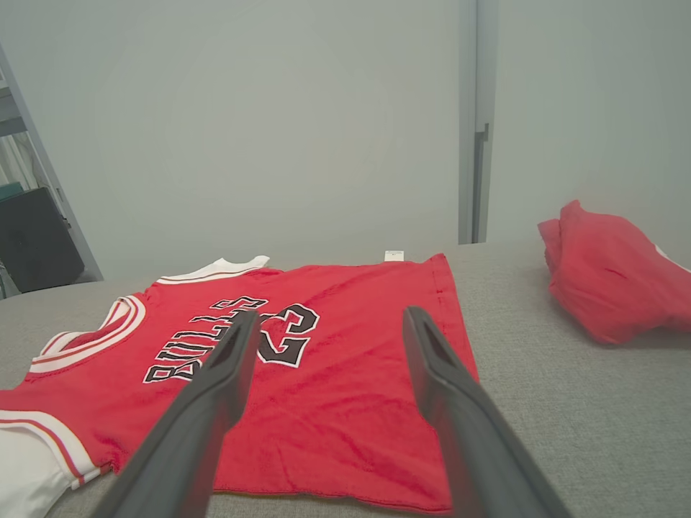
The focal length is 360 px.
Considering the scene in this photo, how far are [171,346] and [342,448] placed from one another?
21.5 centimetres

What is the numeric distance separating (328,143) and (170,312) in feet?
1.706

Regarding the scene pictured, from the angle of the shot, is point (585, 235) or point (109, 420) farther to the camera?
point (585, 235)

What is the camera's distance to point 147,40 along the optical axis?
0.727 meters

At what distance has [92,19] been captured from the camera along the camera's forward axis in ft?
2.346

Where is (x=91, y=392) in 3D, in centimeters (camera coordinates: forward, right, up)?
(29.1, -22.6, -11.8)

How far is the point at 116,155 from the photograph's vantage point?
825 millimetres

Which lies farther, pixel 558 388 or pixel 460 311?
pixel 460 311

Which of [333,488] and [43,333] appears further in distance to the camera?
[43,333]

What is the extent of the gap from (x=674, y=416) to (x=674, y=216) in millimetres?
786

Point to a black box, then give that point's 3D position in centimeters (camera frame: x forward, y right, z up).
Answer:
(28, 237), at (149.5, -141.3, 9.8)

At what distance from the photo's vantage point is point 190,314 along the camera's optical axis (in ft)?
1.320

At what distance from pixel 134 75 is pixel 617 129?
997 mm

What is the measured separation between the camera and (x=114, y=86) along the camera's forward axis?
76.5cm

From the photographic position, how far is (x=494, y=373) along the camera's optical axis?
278 millimetres

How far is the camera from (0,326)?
1.512ft

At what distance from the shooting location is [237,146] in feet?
2.632

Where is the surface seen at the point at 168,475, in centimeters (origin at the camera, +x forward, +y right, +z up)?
(5.4, -2.9, -3.6)
